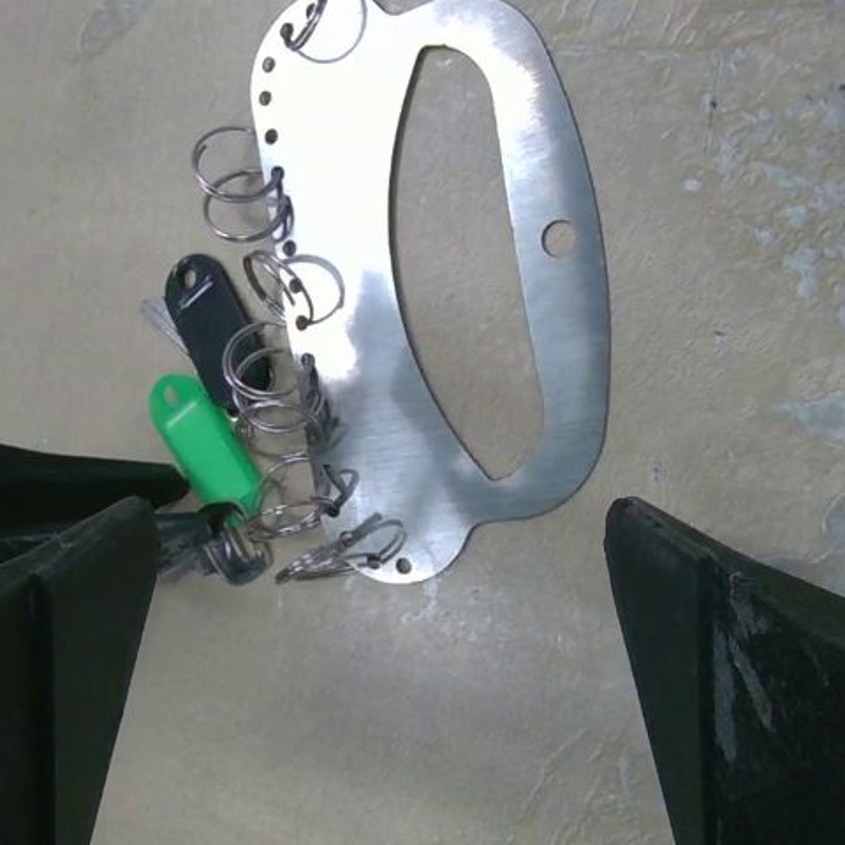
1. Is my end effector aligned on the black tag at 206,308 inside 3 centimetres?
No.
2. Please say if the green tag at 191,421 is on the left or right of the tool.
Left.
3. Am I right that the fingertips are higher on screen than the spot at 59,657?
Yes.
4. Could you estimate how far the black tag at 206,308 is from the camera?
21.7 centimetres.
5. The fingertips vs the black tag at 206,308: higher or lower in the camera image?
Lower.
